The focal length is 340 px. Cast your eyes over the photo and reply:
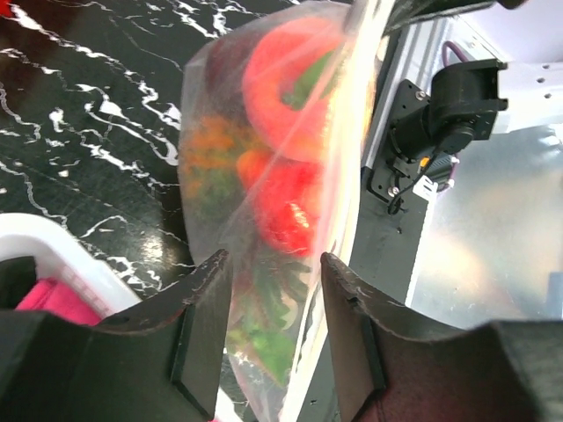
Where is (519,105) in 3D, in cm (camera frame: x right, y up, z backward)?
(24.1, 11.1, -34.6)

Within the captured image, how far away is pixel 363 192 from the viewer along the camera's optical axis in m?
0.46

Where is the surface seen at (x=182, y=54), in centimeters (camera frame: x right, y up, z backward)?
(-11.4, 18.2, -38.7)

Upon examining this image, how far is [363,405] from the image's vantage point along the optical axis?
3.23 inches

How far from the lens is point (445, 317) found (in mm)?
480

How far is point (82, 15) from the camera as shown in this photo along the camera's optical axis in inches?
13.72

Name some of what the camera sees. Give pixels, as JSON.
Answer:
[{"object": "bag", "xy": [264, 132]}]

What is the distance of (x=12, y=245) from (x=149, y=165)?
0.15 m

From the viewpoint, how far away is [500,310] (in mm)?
530

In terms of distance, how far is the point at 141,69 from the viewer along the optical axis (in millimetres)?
364

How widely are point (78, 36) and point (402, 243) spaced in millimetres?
448

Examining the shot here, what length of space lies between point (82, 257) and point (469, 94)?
0.39 metres

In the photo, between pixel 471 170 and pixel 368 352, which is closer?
pixel 368 352

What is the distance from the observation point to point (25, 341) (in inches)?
1.34

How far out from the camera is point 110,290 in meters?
0.22

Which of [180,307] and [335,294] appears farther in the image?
[335,294]

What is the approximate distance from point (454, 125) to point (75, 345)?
41.2 cm

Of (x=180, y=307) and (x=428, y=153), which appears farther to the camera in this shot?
(x=428, y=153)
